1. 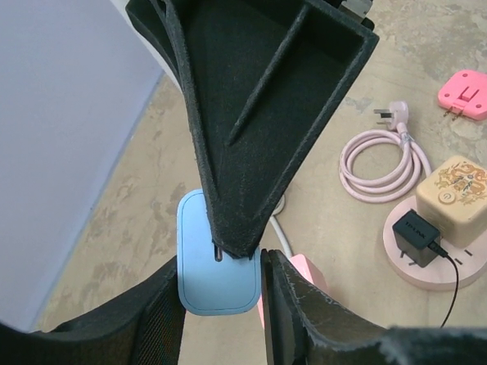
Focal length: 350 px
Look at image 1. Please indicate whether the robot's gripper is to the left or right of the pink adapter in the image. left
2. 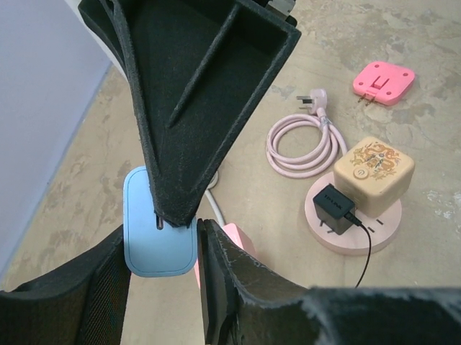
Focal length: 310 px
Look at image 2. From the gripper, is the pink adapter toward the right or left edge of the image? right
